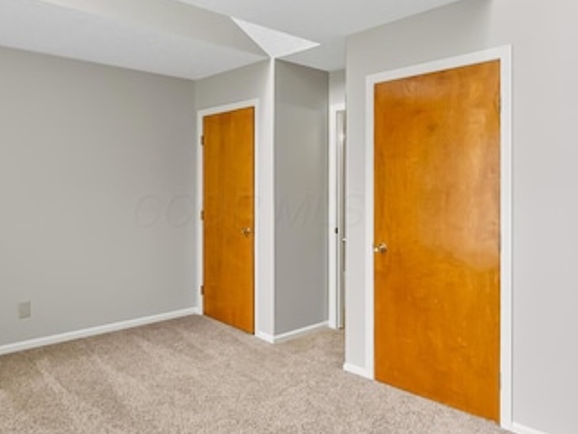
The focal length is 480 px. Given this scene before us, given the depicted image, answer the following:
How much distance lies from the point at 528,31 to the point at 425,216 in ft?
3.60

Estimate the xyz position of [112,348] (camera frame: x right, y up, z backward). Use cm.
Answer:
(-142, -104, -372)

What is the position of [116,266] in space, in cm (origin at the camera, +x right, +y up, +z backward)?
(-156, -44, -416)

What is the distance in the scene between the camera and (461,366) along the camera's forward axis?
2849 mm

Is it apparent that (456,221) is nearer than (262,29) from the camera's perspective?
Yes

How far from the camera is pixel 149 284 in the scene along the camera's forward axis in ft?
14.4

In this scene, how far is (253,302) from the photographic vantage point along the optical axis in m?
4.15

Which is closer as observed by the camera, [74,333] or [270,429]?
[270,429]

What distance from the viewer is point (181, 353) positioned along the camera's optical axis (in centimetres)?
364

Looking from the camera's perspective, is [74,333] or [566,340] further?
[74,333]

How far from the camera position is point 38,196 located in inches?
144

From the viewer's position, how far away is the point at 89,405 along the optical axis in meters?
2.73

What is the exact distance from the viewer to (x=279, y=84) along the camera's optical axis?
396 cm

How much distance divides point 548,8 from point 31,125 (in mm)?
3494

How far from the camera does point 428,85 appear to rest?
289 centimetres

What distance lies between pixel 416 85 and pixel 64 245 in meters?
2.96

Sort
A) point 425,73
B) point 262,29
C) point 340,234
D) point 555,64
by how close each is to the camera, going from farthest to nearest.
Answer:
point 340,234 → point 262,29 → point 425,73 → point 555,64

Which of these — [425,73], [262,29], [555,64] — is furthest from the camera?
[262,29]

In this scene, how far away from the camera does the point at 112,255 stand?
13.6 feet

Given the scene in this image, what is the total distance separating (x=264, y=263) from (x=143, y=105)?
5.98 ft

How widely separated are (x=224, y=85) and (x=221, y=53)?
65 centimetres

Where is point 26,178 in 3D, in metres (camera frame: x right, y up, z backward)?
(-2.08, 0.31, -3.58)

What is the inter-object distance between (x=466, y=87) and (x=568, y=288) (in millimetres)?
1159
